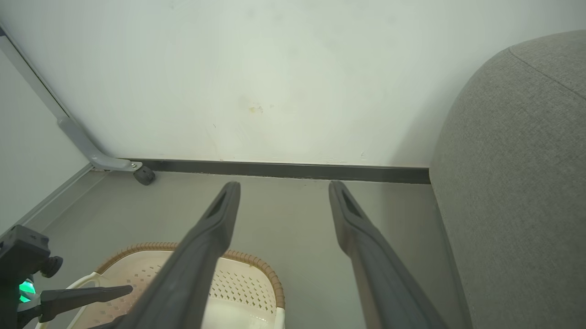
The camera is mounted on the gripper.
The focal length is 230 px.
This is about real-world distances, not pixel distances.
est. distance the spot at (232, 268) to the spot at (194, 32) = 45.5 cm
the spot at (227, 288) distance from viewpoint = 39.7 cm
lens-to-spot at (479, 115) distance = 27.3 cm
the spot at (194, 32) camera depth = 43.8 cm
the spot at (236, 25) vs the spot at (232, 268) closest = the spot at (232, 268)
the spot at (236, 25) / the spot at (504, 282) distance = 53.3 cm
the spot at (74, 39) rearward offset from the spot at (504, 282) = 30.9 cm
